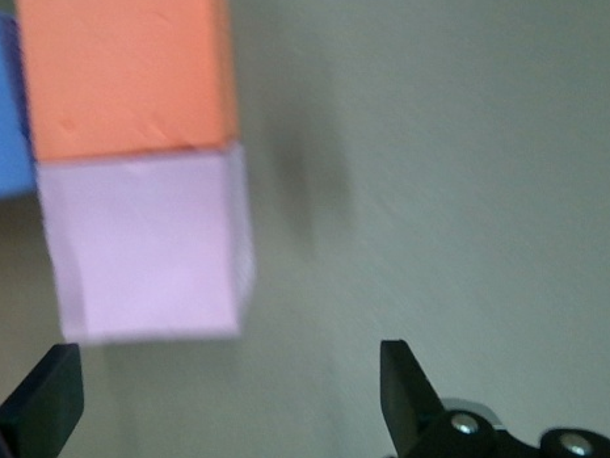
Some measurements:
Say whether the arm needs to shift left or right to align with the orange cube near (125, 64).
Left
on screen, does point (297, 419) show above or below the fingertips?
Below
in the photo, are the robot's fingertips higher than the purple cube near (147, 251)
No
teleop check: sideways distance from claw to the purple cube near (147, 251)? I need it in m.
Left by 0.027 metres
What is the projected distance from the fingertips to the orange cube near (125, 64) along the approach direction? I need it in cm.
Approx. 0.5 centimetres
